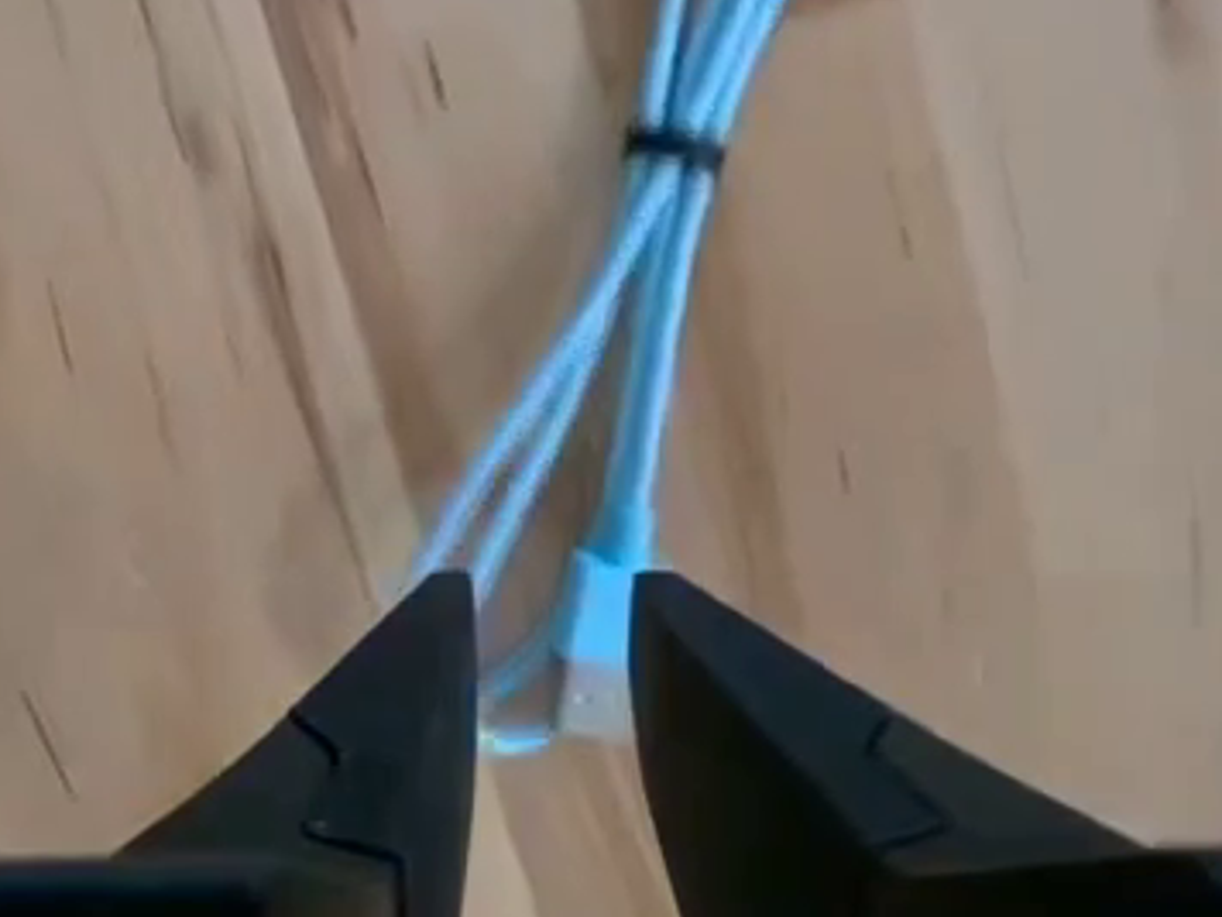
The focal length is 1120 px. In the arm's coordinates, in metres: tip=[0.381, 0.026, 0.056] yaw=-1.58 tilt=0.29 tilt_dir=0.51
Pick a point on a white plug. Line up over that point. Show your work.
White plug: pixel (592, 630)
Spot straight below the gripper: (589, 509)
Gap right in the image: about 0.000 m
Gap up in the image: about -0.017 m
Image right, in the arm's axes = (cos(yaw), sin(yaw)) = (cos(-1.58), sin(-1.58)) = (-0.009, -1.000)
Image up, in the arm's axes = (-sin(yaw), cos(yaw)) = (1.000, -0.009)
Move = gap right * image right + gap up * image up = 0.000 * (-0.009, -1.000) + (-0.017) * (1.000, -0.009) = (-0.017, 0.000) m
New position = tip + move = (0.381, 0.026) + (-0.017, 0.000) = (0.364, 0.026) m
Length of the move = sqrt((-0.017)^2 + 0.000^2) = 0.017 m
Already lined up (within 0.02 m)? 0.017 < 0.02, so yes
